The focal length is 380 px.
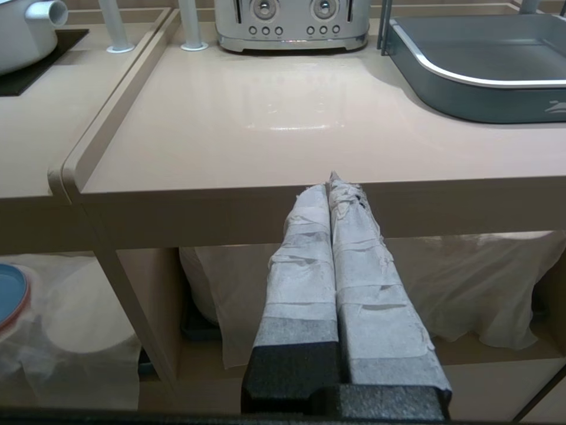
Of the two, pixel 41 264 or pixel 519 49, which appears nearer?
pixel 519 49

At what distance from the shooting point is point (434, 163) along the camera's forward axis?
1.482ft

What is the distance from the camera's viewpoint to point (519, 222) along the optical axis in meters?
0.474

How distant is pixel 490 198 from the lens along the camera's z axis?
443mm

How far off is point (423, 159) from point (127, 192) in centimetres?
34.8

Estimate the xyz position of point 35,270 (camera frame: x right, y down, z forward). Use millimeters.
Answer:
(-564, 131, 878)

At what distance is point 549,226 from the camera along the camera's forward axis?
48.2cm

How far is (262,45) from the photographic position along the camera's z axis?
724 mm

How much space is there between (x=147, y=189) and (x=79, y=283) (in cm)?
54.8

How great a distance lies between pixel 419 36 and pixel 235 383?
791 mm

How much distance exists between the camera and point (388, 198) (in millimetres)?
437

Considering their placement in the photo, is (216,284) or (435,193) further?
(216,284)

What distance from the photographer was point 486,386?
83.0 centimetres

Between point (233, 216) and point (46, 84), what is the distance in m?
0.455

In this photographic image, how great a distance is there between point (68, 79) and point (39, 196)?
336mm

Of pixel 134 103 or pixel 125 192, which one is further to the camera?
pixel 134 103

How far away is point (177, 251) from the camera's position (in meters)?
0.767

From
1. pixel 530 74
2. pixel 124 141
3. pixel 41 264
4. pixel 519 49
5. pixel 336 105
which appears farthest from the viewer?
pixel 41 264

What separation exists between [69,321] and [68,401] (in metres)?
0.152

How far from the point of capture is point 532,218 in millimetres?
470

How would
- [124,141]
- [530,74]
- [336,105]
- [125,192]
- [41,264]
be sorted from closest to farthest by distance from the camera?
[125,192], [124,141], [336,105], [530,74], [41,264]

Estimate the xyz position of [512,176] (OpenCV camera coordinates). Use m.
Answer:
(0.264, -0.041, 0.427)

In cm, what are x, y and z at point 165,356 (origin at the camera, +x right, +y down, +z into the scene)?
(-21.6, 26.7, 70.7)
